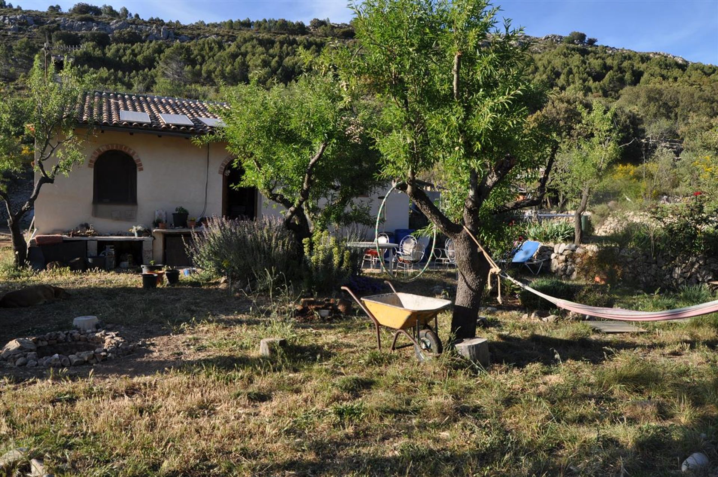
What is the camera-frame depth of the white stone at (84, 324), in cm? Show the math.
Edge pixels: (72, 324), (99, 322)
Physical span across the view ~ 30.3 cm
Span in pixels = sqrt((99 - 72)**2 + (324 - 322)**2) = 27 px
Focal length ~ 530 px
Depth = focal length * physical span / span in pixels = 530 * 30.3 / 27 = 594.8 cm
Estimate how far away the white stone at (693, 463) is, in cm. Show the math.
Edge pixels: (681, 466), (709, 461)
Physical span across the view ~ 17.5 cm
Span in pixels = sqrt((709 - 681)**2 + (466 - 461)**2) = 28 px
Depth = focal length * physical span / span in pixels = 530 * 17.5 / 28 = 331.2 cm
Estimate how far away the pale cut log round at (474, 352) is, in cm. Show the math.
Edge pixels: (454, 349), (489, 349)
Physical span across the view ~ 33.1 cm
Span in pixels = 489 - 454 = 35 px
Depth = focal length * physical span / span in pixels = 530 * 33.1 / 35 = 501.2 cm
